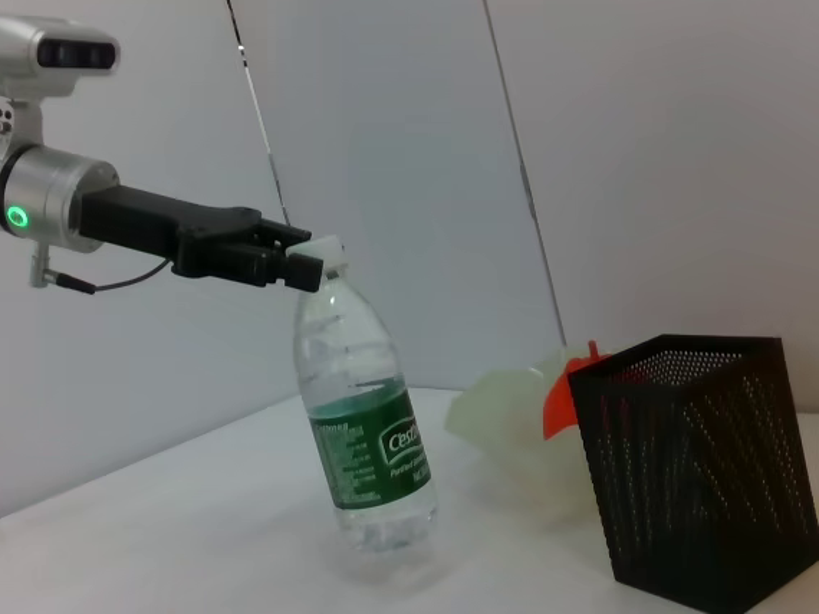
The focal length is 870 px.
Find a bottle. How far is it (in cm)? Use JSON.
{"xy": [351, 380], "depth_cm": 47.0}
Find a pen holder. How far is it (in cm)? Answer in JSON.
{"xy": [693, 445], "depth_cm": 37.9}
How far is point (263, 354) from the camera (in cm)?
104.4
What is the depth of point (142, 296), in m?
0.968
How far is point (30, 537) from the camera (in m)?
0.775
